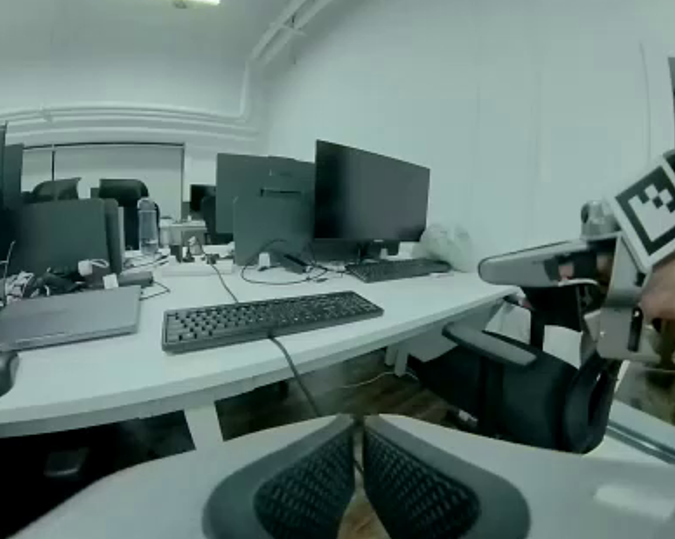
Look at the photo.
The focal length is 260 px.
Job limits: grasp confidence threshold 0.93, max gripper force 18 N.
Looking at this photo, is pixel x=120, y=277 or pixel x=296, y=63 farther from where the picture was taken? -> pixel x=296, y=63
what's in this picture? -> A wrist or gripper camera view of an office desk with keyboards, monitors, a laptop and cables, with gripper jaws at the bottom edge.
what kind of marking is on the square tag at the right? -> Black and white blocky fiducial pattern
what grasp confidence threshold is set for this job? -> 0.93
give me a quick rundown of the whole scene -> It's an office with white desks holding keyboards, monitors, a closed laptop and a clutter of cables. A black office chair sits on the right, near a second gripper-like device with a square marker on it. White walls and pipes run behind, with more chairs in the background.
Is the keyboard near x=268, y=317 farther from the camera than pixel x=461, y=103, or is it the other way around? -> pixel x=461, y=103
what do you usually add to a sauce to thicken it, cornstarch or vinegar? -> Cornstarch
How far back from the lens is pixel x=487, y=426? Use cm. Number only. -> 55
